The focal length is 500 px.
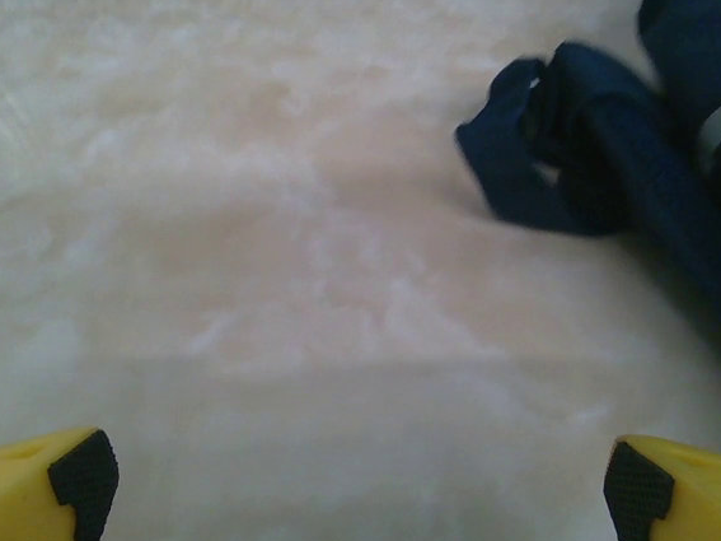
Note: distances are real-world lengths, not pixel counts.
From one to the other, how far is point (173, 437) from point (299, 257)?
2.81 inches

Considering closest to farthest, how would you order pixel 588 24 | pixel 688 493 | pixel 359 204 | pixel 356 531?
pixel 688 493 → pixel 356 531 → pixel 359 204 → pixel 588 24

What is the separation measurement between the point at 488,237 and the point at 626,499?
113 mm

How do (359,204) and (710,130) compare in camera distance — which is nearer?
(710,130)

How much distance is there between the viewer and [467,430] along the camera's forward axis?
145 mm

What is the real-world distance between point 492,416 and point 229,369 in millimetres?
81

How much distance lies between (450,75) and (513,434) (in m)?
0.173

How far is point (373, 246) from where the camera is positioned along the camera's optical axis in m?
0.183

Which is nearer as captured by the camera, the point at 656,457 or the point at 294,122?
the point at 656,457

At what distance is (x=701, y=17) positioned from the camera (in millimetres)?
171

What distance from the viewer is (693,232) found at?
0.147 m

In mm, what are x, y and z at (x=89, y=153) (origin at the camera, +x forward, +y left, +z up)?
(205, 112, 49)

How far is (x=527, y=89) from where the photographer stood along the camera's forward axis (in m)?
0.164

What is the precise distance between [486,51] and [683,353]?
0.173 m

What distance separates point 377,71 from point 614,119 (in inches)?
4.84

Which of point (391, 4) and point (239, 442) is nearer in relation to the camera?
point (239, 442)

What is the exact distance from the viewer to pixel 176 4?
27.6 centimetres

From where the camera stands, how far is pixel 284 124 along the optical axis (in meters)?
0.219

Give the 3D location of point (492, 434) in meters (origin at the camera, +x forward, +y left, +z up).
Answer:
(0.145, -0.038, -0.048)

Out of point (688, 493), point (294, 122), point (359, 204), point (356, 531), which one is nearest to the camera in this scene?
point (688, 493)

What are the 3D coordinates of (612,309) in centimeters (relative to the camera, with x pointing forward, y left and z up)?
(17.0, -8.6, -1.3)

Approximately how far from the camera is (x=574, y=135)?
0.552 ft

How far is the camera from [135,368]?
5.99 inches
